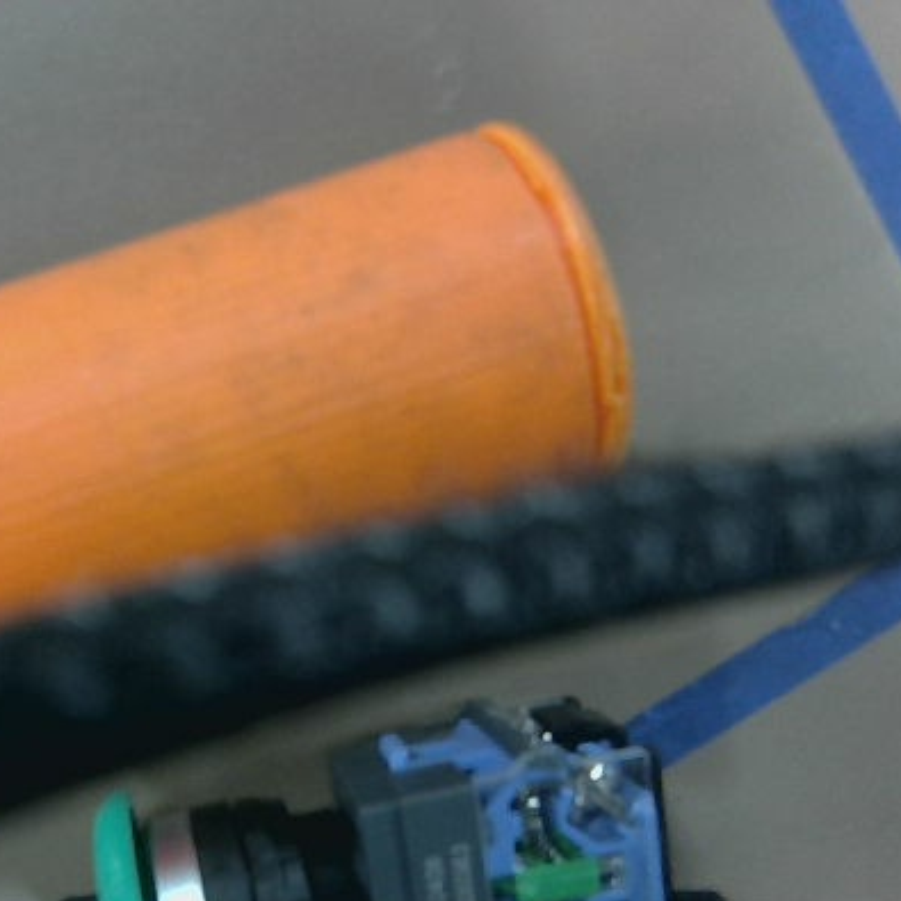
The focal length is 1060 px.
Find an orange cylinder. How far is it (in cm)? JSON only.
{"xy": [384, 341], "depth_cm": 10.9}
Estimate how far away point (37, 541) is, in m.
0.109
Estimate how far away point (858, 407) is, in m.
0.162
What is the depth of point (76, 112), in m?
0.147
